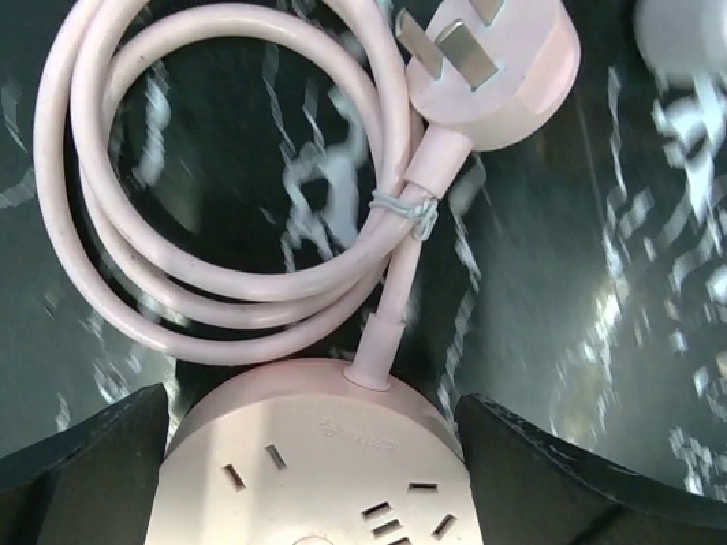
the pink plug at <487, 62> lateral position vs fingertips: right: 37 millimetres
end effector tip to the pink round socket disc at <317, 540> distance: 36 millimetres
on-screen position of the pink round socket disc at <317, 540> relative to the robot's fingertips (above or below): below
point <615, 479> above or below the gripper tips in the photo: below
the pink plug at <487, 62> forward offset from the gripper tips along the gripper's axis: 39 millimetres
